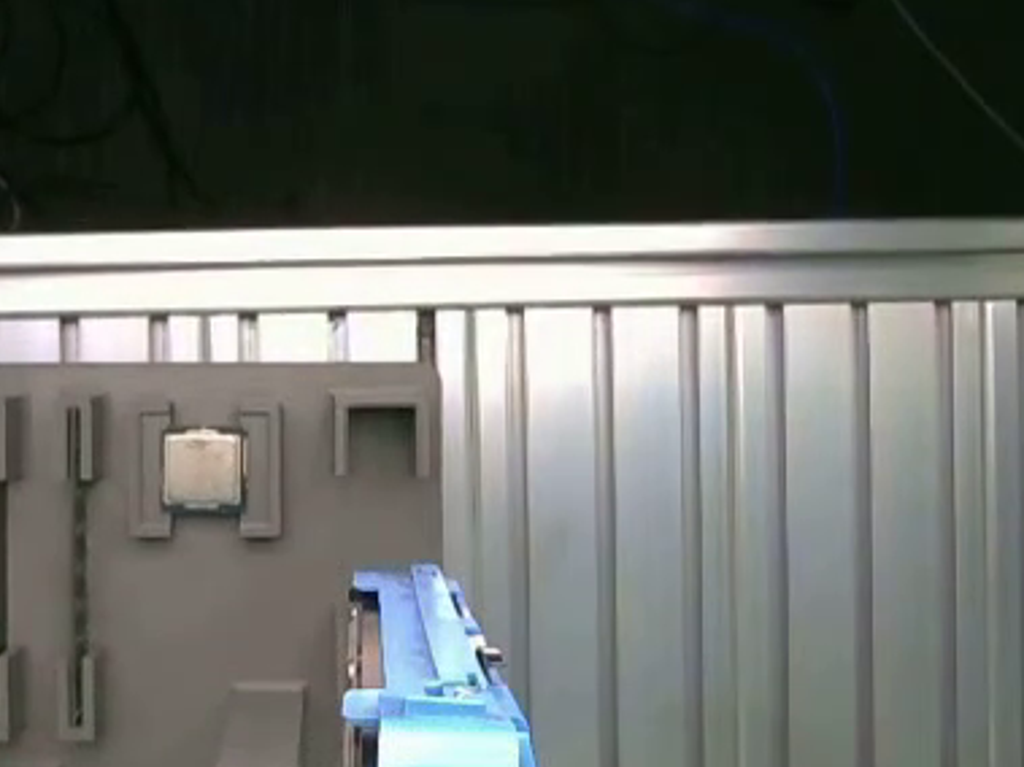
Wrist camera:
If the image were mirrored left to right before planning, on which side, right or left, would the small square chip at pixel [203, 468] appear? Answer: right
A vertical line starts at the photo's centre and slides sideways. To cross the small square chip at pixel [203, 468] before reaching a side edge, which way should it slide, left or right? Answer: left
